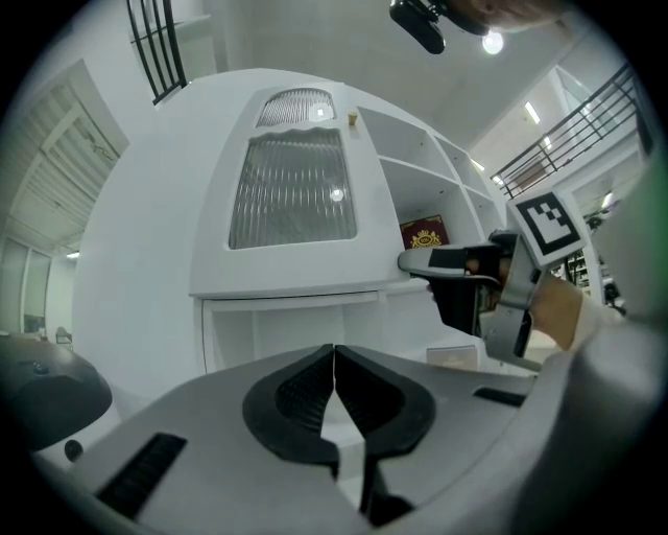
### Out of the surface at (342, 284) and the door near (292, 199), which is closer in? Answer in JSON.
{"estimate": "surface at (342, 284)"}

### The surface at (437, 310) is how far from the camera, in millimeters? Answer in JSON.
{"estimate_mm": 565}

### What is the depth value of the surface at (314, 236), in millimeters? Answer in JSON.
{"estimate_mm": 222}

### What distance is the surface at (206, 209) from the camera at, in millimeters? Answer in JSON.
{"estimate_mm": 206}

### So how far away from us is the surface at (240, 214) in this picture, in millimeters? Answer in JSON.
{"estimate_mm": 222}

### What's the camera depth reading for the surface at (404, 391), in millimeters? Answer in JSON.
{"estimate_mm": 52}

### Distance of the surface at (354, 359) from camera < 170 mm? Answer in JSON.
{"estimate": true}

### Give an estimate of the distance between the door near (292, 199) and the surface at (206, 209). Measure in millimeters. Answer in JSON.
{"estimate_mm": 145}

